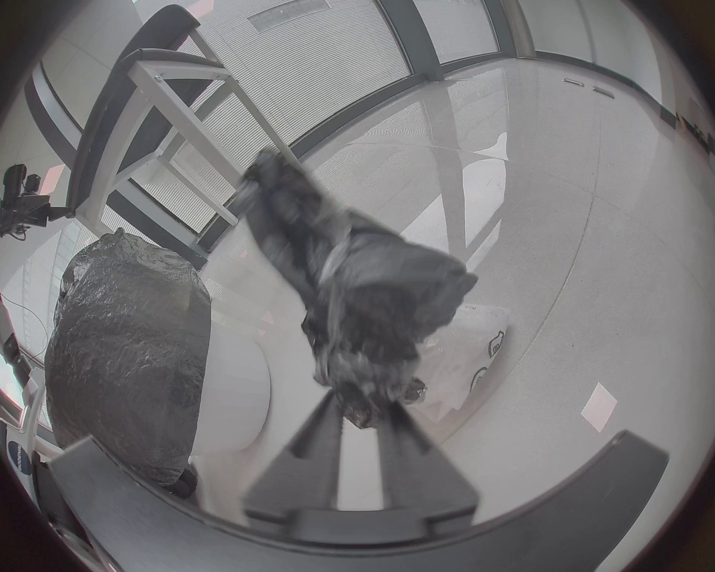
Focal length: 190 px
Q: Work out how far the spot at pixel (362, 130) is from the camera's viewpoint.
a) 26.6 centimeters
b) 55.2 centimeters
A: b) 55.2 centimeters
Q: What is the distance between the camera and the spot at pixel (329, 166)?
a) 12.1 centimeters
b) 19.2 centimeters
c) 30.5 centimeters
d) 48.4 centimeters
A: d) 48.4 centimeters
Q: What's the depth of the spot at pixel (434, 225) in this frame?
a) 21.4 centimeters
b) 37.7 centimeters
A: a) 21.4 centimeters
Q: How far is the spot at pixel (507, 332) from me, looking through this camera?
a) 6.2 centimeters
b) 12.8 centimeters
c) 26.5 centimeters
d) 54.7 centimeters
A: b) 12.8 centimeters
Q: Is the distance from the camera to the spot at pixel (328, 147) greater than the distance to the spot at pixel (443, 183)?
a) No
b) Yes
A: b) Yes
